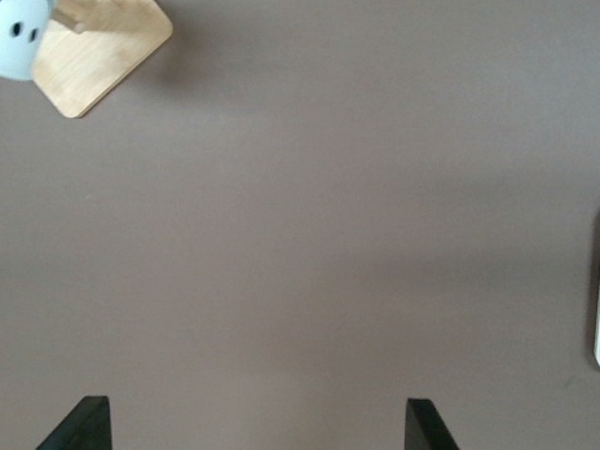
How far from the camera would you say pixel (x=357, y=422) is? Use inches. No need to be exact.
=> 25 inches
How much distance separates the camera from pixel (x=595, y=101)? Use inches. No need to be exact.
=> 22 inches
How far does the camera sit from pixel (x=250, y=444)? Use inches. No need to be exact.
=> 25 inches
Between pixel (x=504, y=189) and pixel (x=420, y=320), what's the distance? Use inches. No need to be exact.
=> 7 inches
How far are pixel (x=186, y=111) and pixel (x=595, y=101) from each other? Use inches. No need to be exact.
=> 18 inches
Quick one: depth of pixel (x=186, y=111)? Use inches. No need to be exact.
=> 22 inches
